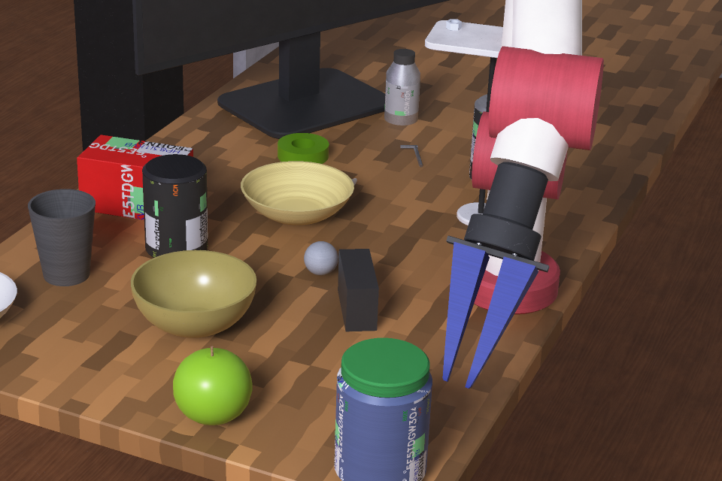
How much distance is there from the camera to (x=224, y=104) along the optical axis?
83.96 inches

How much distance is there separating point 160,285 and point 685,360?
166.6cm

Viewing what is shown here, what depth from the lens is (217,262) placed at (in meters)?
1.657

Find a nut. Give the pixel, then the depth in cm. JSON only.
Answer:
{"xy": [453, 25], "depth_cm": 176.9}

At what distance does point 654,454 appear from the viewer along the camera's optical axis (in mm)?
2753

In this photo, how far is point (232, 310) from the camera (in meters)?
1.561

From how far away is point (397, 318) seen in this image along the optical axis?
5.406ft

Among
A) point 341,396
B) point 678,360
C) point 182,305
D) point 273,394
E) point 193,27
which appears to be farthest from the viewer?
point 678,360

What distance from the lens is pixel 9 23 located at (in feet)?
15.138

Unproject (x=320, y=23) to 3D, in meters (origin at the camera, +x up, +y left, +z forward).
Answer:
(0.309, 0.057, 2.114)

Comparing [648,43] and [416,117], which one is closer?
[416,117]

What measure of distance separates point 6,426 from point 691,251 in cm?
162.2

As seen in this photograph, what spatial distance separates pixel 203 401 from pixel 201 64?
3048 millimetres

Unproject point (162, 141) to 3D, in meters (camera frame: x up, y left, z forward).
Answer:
(0.136, 0.272, 2.035)

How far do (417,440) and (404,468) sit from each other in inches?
1.17

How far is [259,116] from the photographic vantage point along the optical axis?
2.098 m

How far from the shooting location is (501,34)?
1764mm

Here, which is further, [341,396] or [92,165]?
[92,165]

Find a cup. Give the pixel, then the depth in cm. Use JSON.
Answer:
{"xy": [63, 234], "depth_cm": 164.3}
